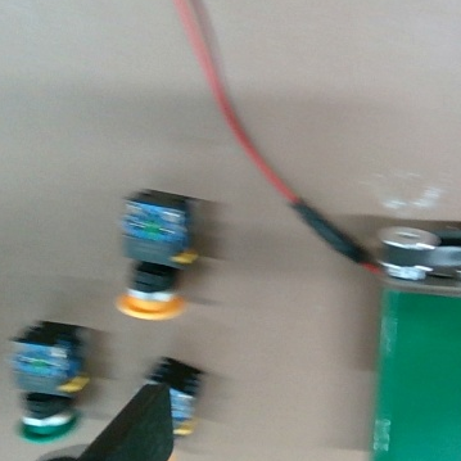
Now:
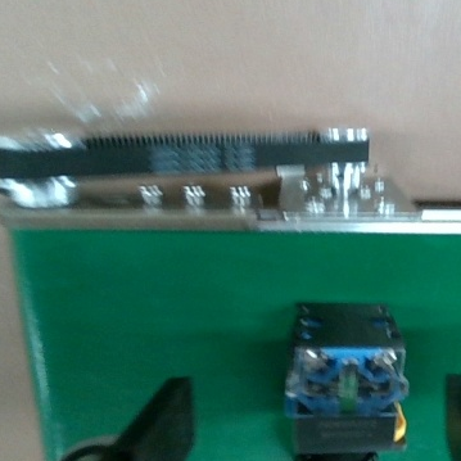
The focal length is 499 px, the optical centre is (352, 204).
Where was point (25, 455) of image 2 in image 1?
[312, 414]
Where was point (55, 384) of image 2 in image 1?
[392, 378]
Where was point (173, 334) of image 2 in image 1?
out of view
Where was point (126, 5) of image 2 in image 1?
[430, 140]
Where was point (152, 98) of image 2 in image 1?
[436, 196]
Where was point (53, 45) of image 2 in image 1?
[381, 162]
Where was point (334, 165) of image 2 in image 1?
out of view
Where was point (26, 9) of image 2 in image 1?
[369, 141]
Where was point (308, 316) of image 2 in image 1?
out of view
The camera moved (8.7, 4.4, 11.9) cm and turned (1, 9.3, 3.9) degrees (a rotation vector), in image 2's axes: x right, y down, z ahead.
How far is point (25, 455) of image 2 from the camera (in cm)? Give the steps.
Match in image 1: (312, 414)
Lens distortion: small
With the camera's turn undone = (312, 414) rotated by (-1, -9.3, -3.9) degrees = (243, 435)
Shift in x = 243 - 25 = 218 px
Pixels from centre = 243 - 352 = -109 px
Depth = (focal length · move right - pixels from centre · move ahead) / shift = (499 · 8.7 - (-109) · 11.9) / 218 = (4341.3 - (-1297.1)) / 218 = 5638.4 / 218 = 25.9 cm
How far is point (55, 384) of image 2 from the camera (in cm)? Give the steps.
Match in image 1: (392, 378)
Lens distortion: small
With the camera's turn undone = (392, 378) rotated by (-1, -9.3, -3.9) degrees = (323, 387)
Shift in x = 323 - 55 = 268 px
Pixels from centre = 323 - 352 = -29 px
Depth = (focal length · move right - pixels from centre · move ahead) / shift = (499 · 8.7 - (-29) · 11.9) / 268 = (4341.3 - (-345.1)) / 268 = 4686.4 / 268 = 17.5 cm
